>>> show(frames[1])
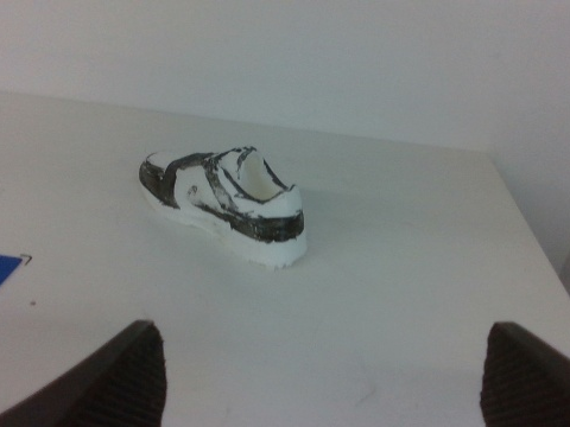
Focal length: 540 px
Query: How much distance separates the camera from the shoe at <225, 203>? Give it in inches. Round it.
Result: ~15 inches.
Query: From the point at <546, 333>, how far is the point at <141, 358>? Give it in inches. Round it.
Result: ~13 inches.
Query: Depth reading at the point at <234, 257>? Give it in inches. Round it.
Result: ~16 inches.
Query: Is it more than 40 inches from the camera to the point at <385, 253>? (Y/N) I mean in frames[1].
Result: N.
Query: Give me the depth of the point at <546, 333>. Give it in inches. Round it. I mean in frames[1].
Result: ~14 inches.
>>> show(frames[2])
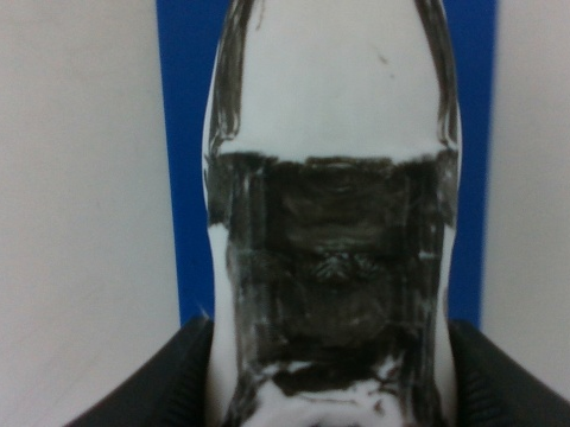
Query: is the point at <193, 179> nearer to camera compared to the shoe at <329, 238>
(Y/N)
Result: N.
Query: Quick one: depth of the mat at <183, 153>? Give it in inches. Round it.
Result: ~7 inches.
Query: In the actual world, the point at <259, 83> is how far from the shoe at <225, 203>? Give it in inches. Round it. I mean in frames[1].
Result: ~11 inches.
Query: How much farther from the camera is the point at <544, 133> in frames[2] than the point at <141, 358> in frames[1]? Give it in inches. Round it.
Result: 3 inches.
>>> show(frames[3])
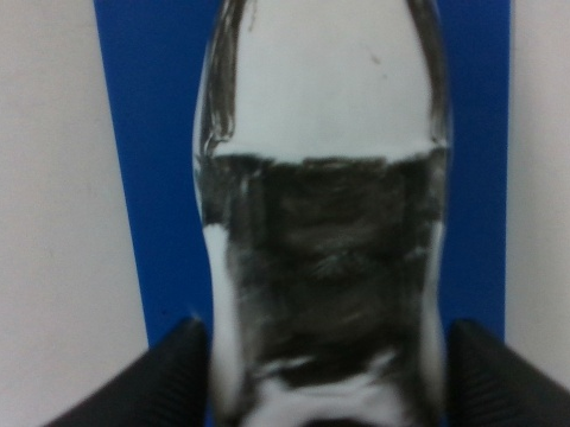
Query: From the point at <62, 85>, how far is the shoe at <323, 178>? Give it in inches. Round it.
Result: ~3 inches.
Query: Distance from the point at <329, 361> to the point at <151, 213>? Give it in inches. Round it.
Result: ~3 inches.
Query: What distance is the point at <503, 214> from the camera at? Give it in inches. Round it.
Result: ~6 inches.
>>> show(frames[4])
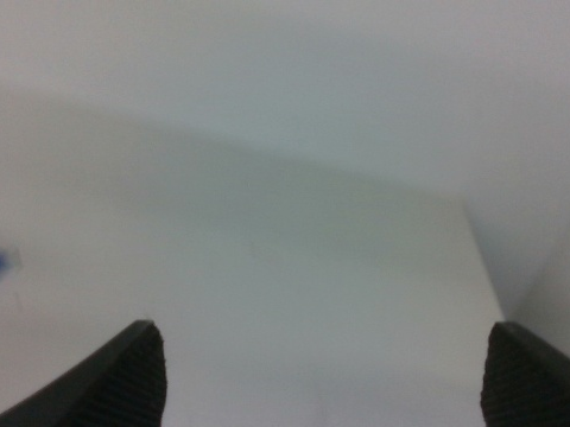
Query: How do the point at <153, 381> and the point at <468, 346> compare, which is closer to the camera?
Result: The point at <153, 381>.
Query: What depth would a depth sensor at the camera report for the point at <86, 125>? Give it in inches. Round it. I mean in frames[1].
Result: ~24 inches.
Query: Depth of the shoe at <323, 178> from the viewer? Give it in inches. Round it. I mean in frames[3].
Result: ~3 inches.
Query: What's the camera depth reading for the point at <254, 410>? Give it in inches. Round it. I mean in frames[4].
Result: ~13 inches.
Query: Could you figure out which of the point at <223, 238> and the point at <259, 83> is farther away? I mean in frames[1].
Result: The point at <259, 83>.
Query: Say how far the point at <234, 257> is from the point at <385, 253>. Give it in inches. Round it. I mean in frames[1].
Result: ~5 inches.
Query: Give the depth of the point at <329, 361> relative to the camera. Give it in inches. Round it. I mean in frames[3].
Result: ~3 inches.
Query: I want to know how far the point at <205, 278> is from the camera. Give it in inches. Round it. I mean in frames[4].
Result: ~17 inches.
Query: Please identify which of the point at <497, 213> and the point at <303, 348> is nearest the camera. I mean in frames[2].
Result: The point at <303, 348>.
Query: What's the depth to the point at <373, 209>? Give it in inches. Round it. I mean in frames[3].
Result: ~3 inches.
